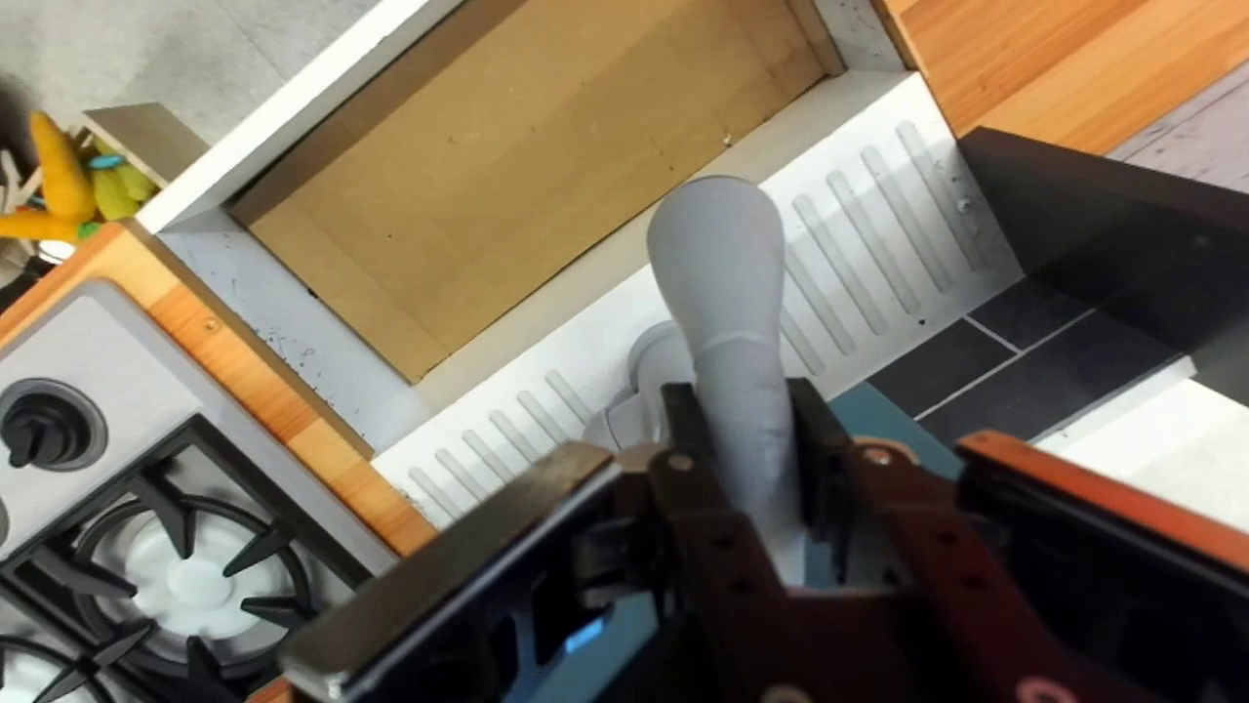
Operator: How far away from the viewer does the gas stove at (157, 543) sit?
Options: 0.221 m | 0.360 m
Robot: 0.360 m
